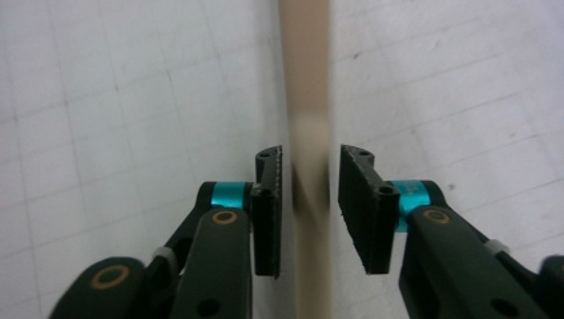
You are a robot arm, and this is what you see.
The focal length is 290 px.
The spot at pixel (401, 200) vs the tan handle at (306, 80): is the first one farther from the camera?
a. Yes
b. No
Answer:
b.
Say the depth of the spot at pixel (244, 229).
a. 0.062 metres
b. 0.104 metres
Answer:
a.
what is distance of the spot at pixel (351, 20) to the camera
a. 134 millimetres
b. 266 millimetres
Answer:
a.
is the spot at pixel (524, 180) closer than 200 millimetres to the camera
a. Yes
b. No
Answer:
a.
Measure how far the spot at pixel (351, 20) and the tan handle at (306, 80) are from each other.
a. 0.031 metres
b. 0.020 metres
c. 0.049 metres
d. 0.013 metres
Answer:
c.
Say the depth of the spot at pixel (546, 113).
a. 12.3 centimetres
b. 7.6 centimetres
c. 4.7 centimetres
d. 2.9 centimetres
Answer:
a.
